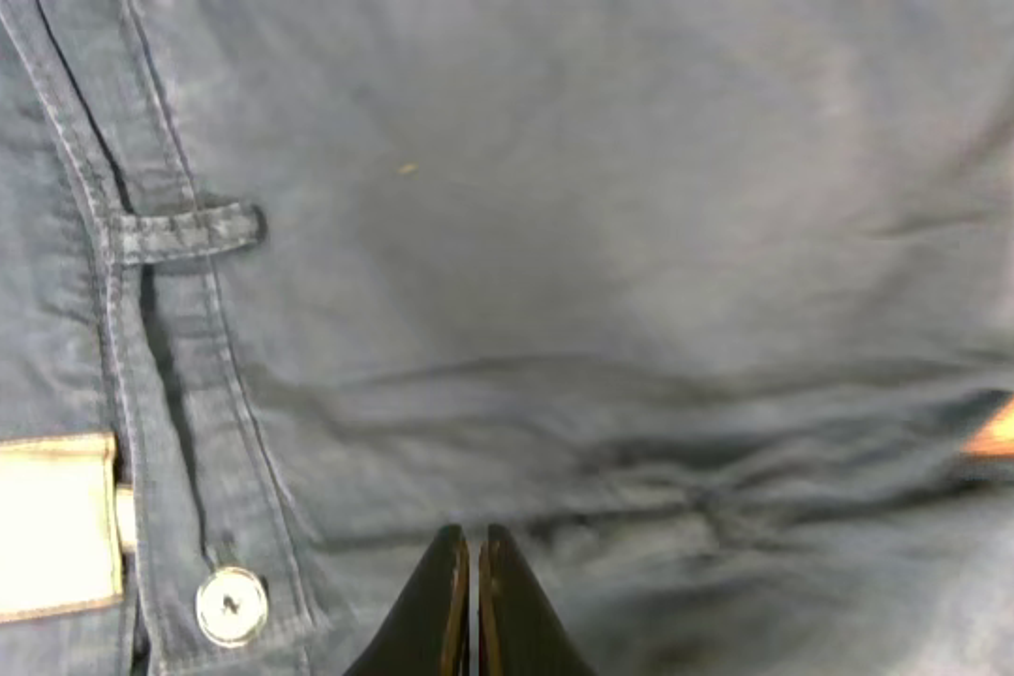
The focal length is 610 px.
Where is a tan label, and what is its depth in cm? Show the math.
Pixel: (42, 526)
Endpoints: (39, 438), (64, 613)
Span in pixels = √((64 − 39)² + (613 − 438)²) = 177 px
Physical span ≈ 4.5 cm
Depth = focal length × physical span / span in pixels = 610 × 4.5 / 177 = 15.5 cm
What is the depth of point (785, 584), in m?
0.242
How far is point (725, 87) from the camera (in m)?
0.236
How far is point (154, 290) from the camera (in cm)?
16.0
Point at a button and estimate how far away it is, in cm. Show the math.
Pixel: (230, 601)
Endpoints: (196, 606), (267, 606)
Span in pixels = 267 − 196 = 71 px
Physical span ≈ 1.8 cm
Depth = focal length × physical span / span in pixels = 610 × 1.8 / 71 = 15.5 cm
